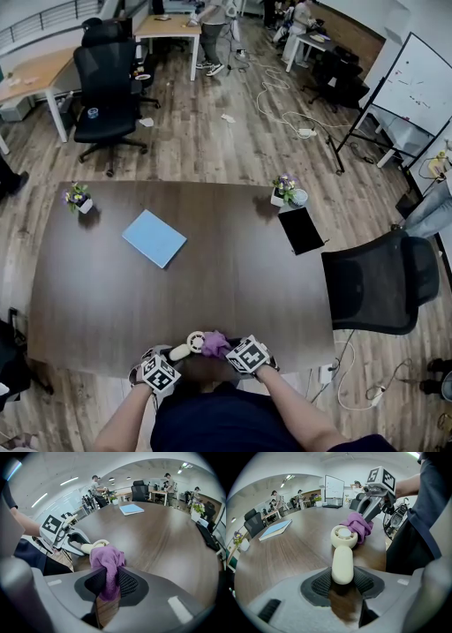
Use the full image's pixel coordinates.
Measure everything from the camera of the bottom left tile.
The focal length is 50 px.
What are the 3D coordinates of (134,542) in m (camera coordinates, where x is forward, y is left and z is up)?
(0.187, -0.077, -0.007)

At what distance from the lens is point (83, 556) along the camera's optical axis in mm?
206

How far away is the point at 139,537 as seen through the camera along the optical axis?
0.635ft

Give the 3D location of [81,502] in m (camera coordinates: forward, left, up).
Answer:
(3.658, 2.699, 3.281)

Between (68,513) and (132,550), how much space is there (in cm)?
491.9

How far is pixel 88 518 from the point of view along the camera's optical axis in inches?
21.60

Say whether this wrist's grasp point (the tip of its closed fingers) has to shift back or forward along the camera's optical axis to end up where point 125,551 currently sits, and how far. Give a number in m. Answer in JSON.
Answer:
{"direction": "forward", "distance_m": 0.067}

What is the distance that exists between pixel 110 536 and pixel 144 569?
7.15 inches

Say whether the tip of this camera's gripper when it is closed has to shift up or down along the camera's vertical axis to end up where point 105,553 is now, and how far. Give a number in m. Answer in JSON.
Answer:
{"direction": "up", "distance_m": 0.025}

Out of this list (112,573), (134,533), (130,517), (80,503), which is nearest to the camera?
(112,573)

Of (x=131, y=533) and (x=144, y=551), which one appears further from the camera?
(x=131, y=533)

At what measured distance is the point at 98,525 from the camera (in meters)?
0.352

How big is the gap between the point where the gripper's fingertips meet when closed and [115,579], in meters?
0.033

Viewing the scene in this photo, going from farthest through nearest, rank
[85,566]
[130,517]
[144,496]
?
[144,496]
[130,517]
[85,566]

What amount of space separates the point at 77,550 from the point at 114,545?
0.142 metres

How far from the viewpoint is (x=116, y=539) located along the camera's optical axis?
222 millimetres

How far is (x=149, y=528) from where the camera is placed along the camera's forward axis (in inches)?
8.11

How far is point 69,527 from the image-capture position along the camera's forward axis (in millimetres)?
165

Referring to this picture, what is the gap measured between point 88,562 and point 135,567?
162 mm

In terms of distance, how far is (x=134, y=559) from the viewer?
5.82 inches

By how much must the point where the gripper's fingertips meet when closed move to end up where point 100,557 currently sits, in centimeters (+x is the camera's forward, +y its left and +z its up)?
(0.3, 1.9, 1.6)

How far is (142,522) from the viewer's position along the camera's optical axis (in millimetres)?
246

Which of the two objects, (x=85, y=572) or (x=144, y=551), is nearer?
(x=85, y=572)

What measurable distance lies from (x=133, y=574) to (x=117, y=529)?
224mm

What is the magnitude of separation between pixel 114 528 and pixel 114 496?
1.800 feet

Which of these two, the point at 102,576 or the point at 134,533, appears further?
the point at 134,533

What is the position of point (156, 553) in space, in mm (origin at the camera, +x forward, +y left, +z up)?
(135, -136, -40)
